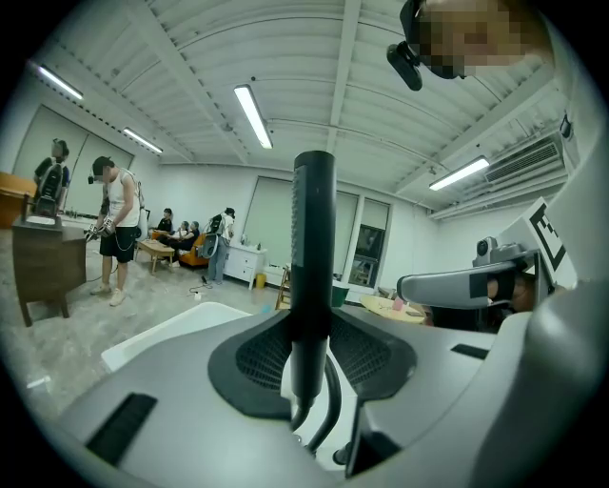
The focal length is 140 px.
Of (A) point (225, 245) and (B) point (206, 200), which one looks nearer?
(A) point (225, 245)

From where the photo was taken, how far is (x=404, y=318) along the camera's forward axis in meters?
0.85

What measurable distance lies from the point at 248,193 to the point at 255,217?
0.61 m

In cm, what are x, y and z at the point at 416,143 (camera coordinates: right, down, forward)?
(159.8, -143.4, 152.6)

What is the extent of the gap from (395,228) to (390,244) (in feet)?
1.34

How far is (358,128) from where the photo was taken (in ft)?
5.41

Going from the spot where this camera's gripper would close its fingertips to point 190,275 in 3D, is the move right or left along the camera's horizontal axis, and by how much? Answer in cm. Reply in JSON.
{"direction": "left", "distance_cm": 214.9}

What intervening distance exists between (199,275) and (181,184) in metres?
2.86

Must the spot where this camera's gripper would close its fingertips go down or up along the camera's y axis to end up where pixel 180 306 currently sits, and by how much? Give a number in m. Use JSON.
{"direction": "down", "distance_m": 0.723}

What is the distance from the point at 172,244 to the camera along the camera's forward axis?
2369mm

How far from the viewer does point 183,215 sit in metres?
3.13

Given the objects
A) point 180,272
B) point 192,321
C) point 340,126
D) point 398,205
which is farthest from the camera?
point 398,205

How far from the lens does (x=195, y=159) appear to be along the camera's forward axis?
299.3 centimetres

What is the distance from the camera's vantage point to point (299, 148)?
2431 millimetres

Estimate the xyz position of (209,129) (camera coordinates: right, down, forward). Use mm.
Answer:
(-1841, -2167, 2010)

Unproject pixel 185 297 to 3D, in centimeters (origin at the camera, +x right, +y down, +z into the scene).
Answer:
(-163.0, 75.1, 152.5)

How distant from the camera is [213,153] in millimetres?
2949

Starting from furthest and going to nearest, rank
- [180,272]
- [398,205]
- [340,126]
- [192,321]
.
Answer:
[398,205] > [180,272] > [340,126] > [192,321]

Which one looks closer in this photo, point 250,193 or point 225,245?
point 225,245

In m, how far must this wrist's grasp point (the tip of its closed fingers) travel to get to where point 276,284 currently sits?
3.12

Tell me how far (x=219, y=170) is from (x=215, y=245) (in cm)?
233.7

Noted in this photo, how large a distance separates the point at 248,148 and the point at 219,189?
1306 millimetres

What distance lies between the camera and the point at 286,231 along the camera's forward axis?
3246 mm

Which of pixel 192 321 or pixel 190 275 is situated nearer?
pixel 192 321

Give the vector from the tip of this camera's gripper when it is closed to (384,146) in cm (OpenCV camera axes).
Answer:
(122.8, -156.0, 172.8)

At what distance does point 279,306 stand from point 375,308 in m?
1.43

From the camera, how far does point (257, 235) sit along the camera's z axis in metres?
3.24
